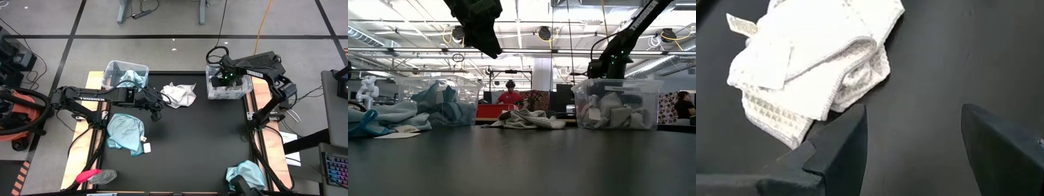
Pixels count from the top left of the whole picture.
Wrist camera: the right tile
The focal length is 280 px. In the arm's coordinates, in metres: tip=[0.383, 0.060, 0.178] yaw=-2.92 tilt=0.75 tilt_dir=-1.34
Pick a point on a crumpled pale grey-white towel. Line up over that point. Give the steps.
Crumpled pale grey-white towel: pixel (817, 35)
Where the gripper would land: (903, 166)
Gap right in the image ≈ -0.082 m
Gap up in the image ≈ 0.117 m
Image right, in the arm's axes = (cos(yaw), sin(yaw)) = (cos(-2.92), sin(-2.92)) = (-0.976, -0.220)
Image up, in the arm's axes = (-sin(yaw), cos(yaw)) = (0.220, -0.976)
Move = gap right × image right + gap up × image up = -0.082 × (-0.976, -0.220) + 0.117 × (0.220, -0.976) = (0.106, -0.096) m
Goal = tip + move = (0.383, 0.060) + (0.106, -0.096) = (0.489, -0.036) m
Length of the move = √(0.106² + (-0.096)²) = 0.143 m
Lined up to begin with (within 0.02 m)? 0.143 ≥ 0.02, so no
